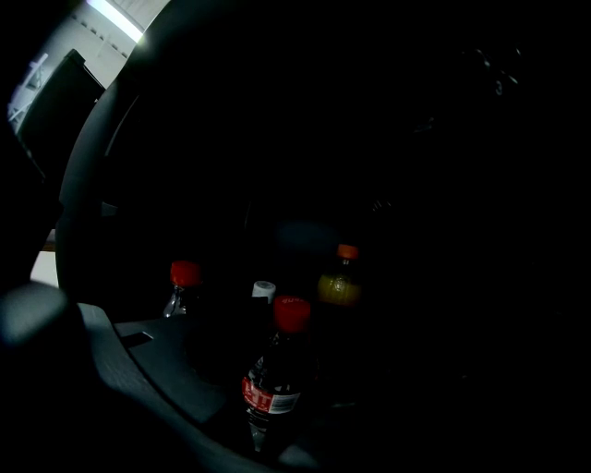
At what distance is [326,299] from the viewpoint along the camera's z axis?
0.168 meters

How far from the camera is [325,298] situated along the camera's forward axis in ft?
0.558

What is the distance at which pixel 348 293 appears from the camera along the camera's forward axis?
6.29 inches

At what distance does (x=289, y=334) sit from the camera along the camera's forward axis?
3.35 inches

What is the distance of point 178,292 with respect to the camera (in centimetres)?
9.5

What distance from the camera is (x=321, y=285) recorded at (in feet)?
0.595

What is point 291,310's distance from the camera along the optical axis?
0.088 m
